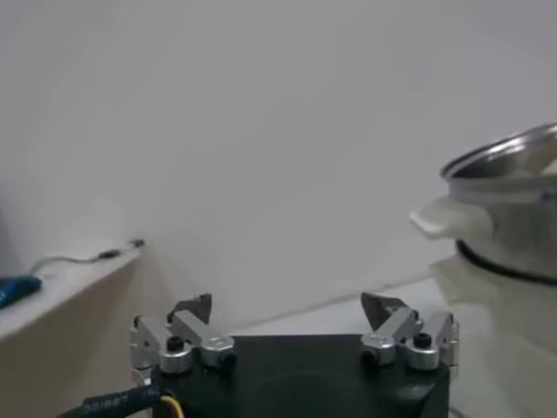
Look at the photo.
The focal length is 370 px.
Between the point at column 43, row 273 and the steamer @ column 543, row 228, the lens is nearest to the steamer @ column 543, row 228.
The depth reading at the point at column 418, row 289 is 62.4 cm.
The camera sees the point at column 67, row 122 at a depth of 67.0 cm.
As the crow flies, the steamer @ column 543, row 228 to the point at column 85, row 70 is 70.6 cm.
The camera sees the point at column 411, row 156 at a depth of 63.2 cm.
